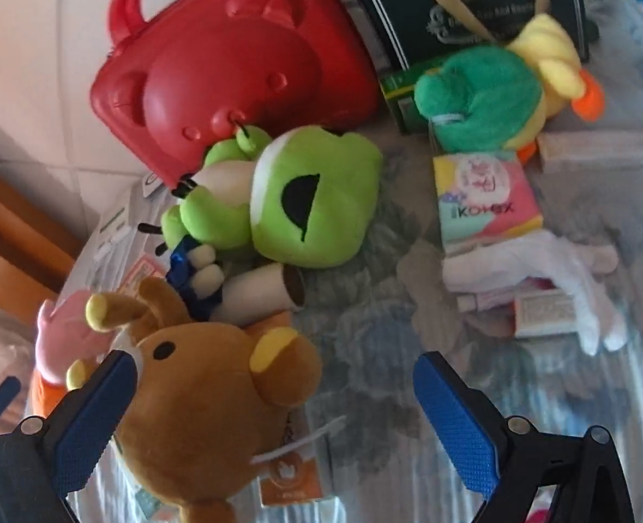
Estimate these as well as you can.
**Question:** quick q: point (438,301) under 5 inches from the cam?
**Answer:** No.

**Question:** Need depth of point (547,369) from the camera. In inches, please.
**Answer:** 6.8 inches.

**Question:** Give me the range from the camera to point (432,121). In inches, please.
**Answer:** 8.4 inches.

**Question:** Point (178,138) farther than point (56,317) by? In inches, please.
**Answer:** 2.4 inches.

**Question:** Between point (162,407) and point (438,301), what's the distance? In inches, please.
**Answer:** 7.6 inches.

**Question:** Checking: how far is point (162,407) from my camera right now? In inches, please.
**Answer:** 5.4 inches.

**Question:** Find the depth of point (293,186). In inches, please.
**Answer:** 9.0 inches.

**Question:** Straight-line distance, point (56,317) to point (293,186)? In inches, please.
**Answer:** 10.5 inches.

